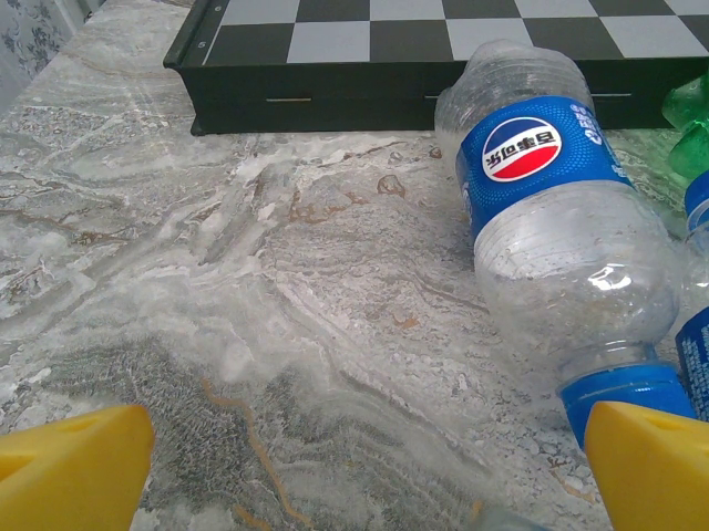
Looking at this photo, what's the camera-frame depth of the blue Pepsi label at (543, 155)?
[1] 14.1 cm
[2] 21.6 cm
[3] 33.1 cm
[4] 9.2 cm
1
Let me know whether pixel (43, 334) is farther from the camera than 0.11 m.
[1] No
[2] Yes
2
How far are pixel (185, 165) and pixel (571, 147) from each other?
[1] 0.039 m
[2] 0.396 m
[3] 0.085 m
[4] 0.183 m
4
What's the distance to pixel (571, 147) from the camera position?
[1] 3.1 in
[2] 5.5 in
2
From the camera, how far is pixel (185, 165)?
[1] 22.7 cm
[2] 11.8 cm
1
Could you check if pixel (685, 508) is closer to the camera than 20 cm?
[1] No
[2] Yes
2
